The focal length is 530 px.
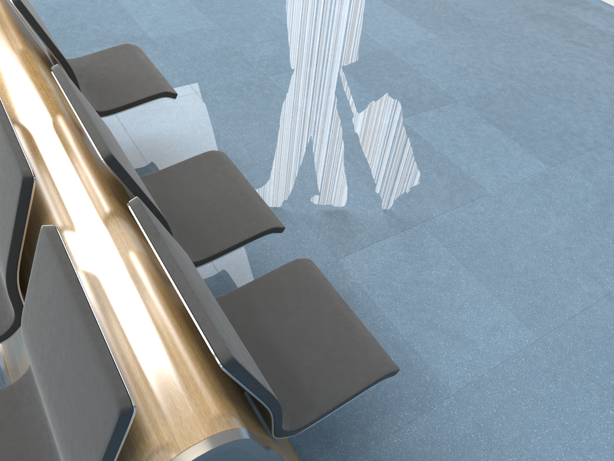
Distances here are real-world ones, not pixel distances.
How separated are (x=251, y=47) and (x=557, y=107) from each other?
207 cm

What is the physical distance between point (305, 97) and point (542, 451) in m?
1.56

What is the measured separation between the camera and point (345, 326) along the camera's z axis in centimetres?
161

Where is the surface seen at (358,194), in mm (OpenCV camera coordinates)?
(257, -182, 2670)

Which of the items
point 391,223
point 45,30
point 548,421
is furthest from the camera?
point 391,223

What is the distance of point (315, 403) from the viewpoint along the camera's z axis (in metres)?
1.46

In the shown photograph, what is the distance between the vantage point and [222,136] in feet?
9.48

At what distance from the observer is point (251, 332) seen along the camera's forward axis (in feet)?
5.24

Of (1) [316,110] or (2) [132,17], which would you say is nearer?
(1) [316,110]

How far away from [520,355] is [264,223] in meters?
1.14

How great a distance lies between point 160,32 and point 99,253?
9.30ft

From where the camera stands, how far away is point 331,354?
1.55 m

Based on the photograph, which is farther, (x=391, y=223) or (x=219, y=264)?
(x=391, y=223)

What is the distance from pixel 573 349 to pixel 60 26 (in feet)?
11.7

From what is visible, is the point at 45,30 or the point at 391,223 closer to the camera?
the point at 45,30

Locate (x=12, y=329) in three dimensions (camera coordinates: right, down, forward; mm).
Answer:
(-835, 280, 1509)

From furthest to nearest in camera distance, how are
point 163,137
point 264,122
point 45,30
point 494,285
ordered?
point 264,122, point 163,137, point 494,285, point 45,30

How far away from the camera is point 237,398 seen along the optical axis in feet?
3.89

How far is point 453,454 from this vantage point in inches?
70.4

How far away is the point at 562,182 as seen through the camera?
9.55 feet

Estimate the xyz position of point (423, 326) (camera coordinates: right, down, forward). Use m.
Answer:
(0.47, 0.39, 2.15)

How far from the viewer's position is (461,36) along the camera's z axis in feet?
13.4

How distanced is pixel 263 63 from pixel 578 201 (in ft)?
6.80
